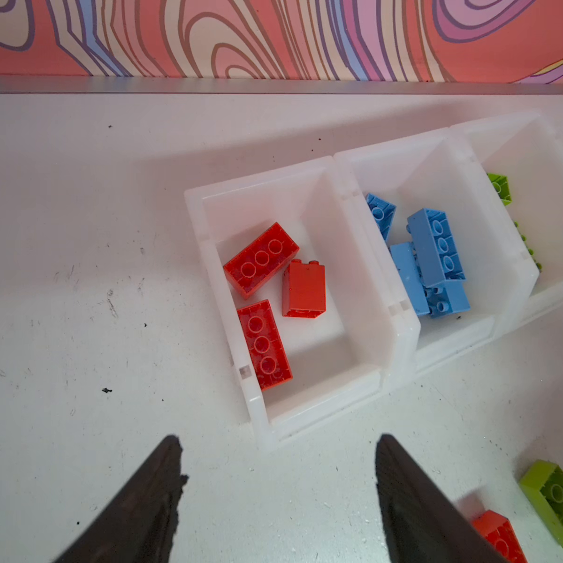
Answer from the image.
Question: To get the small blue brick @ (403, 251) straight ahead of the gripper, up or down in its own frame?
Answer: down

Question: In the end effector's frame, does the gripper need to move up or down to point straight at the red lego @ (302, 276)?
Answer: down

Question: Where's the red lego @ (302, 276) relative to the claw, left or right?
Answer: right

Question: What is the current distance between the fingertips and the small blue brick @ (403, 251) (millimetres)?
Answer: 241 mm

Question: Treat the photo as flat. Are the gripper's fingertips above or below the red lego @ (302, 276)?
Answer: below

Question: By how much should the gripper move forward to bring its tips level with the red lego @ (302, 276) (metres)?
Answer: 0.18 m

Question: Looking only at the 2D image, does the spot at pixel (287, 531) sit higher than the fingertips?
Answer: no

